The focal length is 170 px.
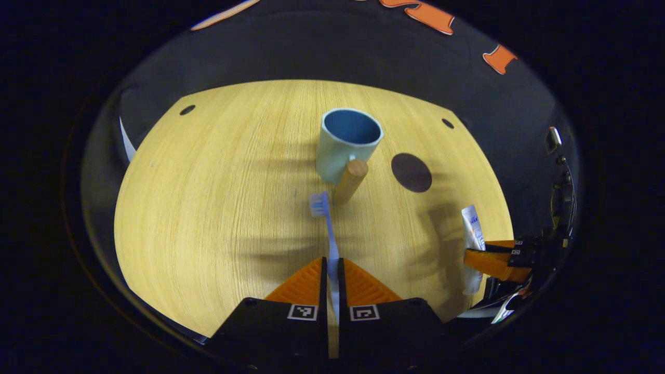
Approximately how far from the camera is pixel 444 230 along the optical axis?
0.861ft

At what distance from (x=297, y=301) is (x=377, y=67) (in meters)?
0.648

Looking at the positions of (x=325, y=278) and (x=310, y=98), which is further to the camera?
(x=310, y=98)

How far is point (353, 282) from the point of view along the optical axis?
0.100 m

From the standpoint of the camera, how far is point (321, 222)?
0.240 m

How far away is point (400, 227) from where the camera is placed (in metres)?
0.254

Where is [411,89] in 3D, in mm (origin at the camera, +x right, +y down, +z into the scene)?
(309, -439, 471)

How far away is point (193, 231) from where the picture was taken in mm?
193

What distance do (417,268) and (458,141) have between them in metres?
0.497

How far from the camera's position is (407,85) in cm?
45.5

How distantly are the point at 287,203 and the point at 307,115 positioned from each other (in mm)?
250

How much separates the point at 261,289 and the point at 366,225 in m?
0.193

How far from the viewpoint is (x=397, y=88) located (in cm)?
47.7

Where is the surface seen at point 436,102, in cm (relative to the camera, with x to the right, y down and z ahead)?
(45.1, -42.8, 50.8)

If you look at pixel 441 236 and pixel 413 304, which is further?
pixel 441 236

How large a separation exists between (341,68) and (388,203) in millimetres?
503

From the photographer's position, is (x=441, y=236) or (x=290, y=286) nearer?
(x=290, y=286)

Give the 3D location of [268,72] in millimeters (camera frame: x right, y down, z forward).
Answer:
(-209, -446, 393)

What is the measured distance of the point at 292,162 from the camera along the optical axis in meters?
0.282

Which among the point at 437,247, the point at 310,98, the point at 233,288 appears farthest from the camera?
the point at 310,98

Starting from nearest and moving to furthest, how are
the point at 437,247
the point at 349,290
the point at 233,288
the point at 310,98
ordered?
the point at 349,290
the point at 233,288
the point at 437,247
the point at 310,98

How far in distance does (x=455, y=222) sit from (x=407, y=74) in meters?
0.555

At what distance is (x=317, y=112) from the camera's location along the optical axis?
0.362 meters
